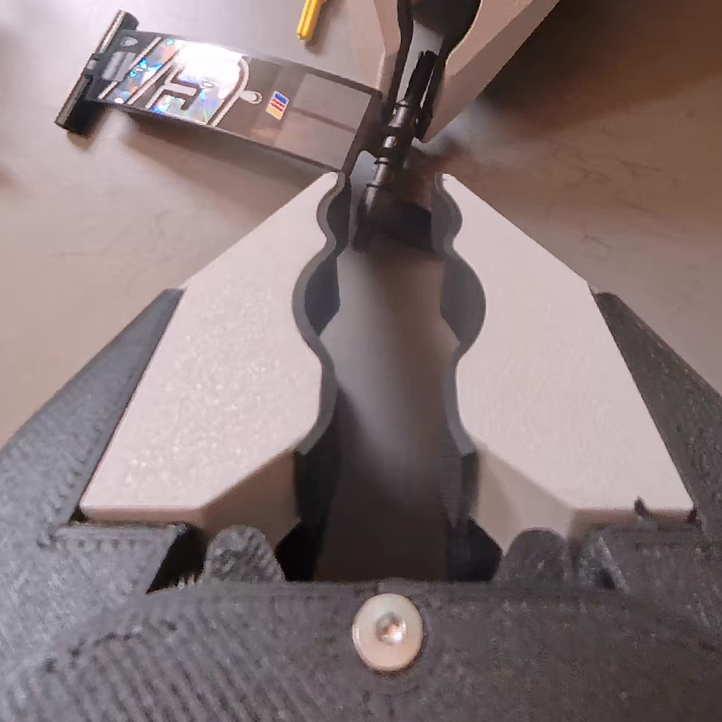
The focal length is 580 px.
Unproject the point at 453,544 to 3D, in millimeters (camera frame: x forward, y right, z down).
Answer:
(145, 22, 40)

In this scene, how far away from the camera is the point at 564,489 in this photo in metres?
0.07

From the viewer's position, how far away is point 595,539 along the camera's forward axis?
66 mm

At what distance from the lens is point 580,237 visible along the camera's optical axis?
151 mm

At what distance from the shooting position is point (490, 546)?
144 mm

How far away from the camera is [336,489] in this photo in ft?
0.49

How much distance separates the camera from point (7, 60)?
17.2 cm

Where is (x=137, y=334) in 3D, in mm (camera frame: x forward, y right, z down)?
(89, -33, -5)

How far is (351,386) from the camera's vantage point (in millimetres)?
152

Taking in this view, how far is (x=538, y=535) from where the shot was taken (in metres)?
0.07

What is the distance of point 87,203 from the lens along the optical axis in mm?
164
